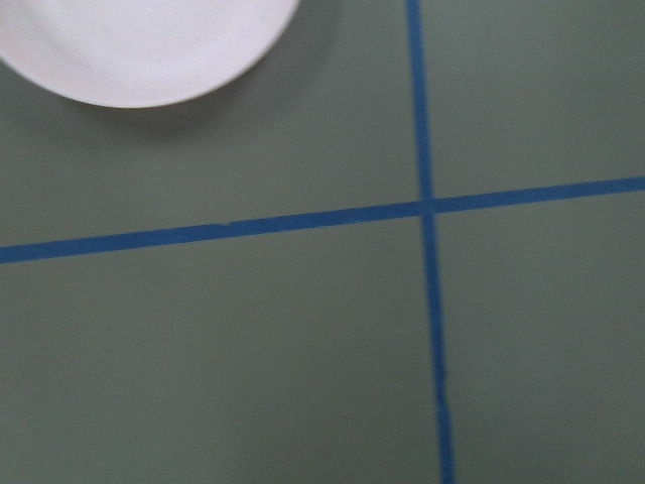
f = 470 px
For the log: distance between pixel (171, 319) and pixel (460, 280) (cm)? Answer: About 19.2cm.
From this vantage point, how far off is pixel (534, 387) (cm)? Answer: About 33.0cm.
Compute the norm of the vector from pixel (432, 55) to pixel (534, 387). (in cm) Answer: About 24.1cm.
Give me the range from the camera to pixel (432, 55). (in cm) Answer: About 31.5cm.
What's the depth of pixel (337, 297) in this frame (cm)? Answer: About 30.9cm.
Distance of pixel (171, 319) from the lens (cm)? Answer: About 29.5cm.
